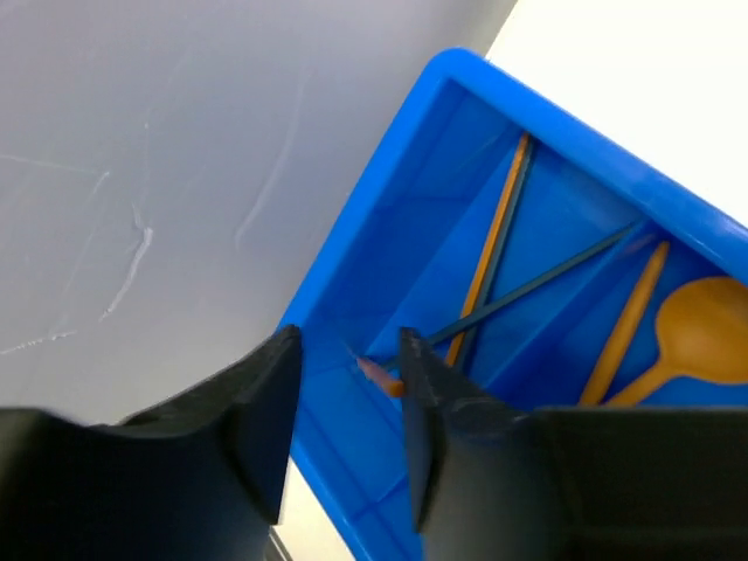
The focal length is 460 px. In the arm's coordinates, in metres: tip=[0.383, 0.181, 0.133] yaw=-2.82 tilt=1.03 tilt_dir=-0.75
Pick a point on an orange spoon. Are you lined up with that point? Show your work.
Orange spoon: at (703, 318)
Where the gripper would land if lowered vertically: (491, 311)
Gap right in the picture ≈ 0.089 m
Gap up in the picture ≈ 0.003 m
Picture right, in the arm's axes = (cos(yaw), sin(yaw)) = (cos(-2.82), sin(-2.82)) = (-0.949, -0.316)
Picture up, in the arm's axes = (-sin(yaw), cos(yaw)) = (0.316, -0.949)
Move = gap right × picture right + gap up × picture up = 0.089 × (-0.949, -0.316) + 0.003 × (0.316, -0.949) = (-0.084, -0.031) m
New position = tip + move = (0.383, 0.181) + (-0.084, -0.031) = (0.299, 0.150) m
Length of the move = √((-0.084)² + (-0.031)²) = 0.090 m
Lined up (within 0.02 m)? 0.090 ≥ 0.02, so no
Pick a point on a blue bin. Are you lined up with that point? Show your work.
Blue bin: at (395, 262)
Where the gripper would land if lowered vertically: (491, 311)
Gap right in the picture ≈ -0.045 m
Gap up in the picture ≈ 0.026 m
Picture right, in the arm's axes = (cos(yaw), sin(yaw)) = (cos(-2.82), sin(-2.82)) = (-0.949, -0.316)
Picture up, in the arm's axes = (-sin(yaw), cos(yaw)) = (0.316, -0.949)
Move = gap right × picture right + gap up × picture up = -0.045 × (-0.949, -0.316) + 0.026 × (0.316, -0.949) = (0.051, -0.010) m
New position = tip + move = (0.383, 0.181) + (0.051, -0.010) = (0.434, 0.171) m
Length of the move = √(0.051² + (-0.010)²) = 0.052 m
Lined up (within 0.02 m)? 0.052 ≥ 0.02, so no
